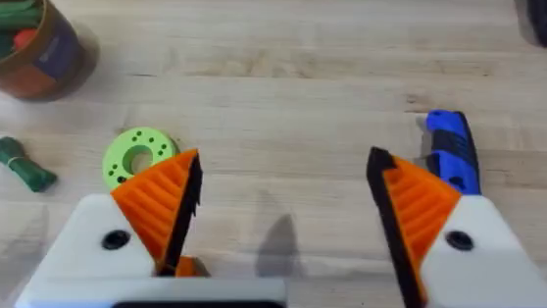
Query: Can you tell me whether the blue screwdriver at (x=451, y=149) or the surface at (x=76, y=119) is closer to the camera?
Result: The blue screwdriver at (x=451, y=149) is the nearer one.
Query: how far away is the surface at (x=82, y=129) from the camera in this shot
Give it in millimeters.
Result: Depth: 475 mm.
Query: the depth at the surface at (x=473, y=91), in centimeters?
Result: 44.8 cm from the camera.
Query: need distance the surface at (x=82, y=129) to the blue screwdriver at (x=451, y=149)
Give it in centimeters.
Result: About 45.5 cm apart.
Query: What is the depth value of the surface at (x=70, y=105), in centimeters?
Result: Its depth is about 48.8 cm.
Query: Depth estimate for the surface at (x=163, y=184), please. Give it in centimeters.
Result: I'd say 18.1 cm.
